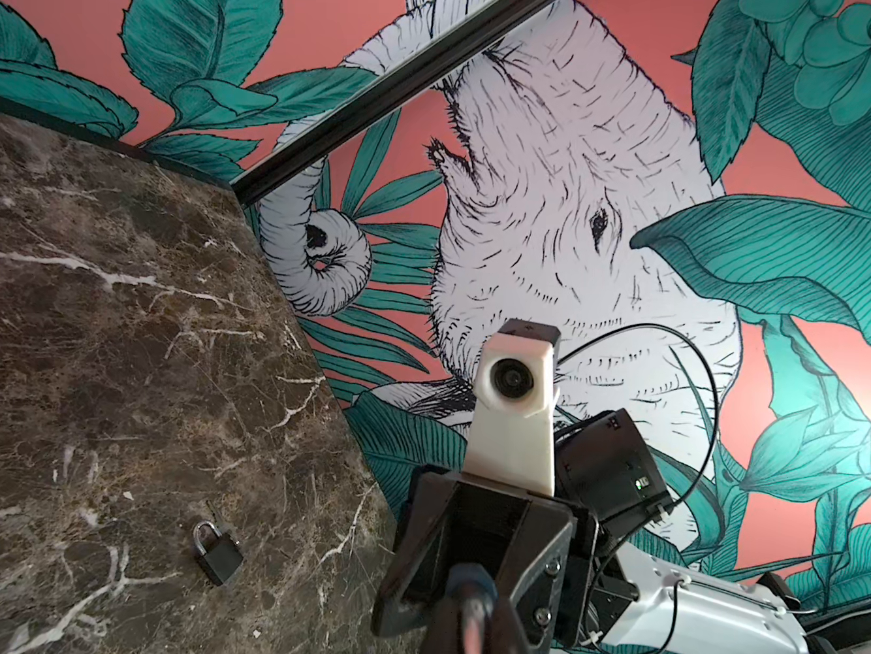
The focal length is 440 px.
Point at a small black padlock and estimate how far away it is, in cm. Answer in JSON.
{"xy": [219, 559], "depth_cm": 37.6}
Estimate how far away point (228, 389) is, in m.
0.485
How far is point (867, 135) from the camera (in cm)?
59.7
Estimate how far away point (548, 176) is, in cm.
67.4
